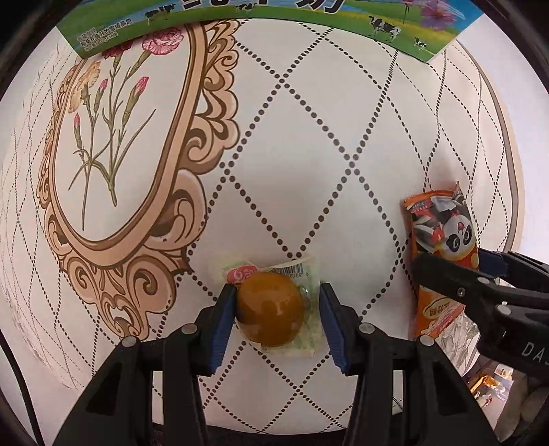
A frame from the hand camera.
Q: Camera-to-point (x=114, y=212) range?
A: Maybe 0.116 meters.
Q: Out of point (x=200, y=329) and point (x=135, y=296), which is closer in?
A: The nearer one is point (x=200, y=329).
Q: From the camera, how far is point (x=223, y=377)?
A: Looks like 0.122 meters.
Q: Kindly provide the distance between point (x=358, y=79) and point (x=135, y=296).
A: I get 0.235 meters.
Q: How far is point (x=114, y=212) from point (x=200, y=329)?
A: The distance is about 0.109 meters.
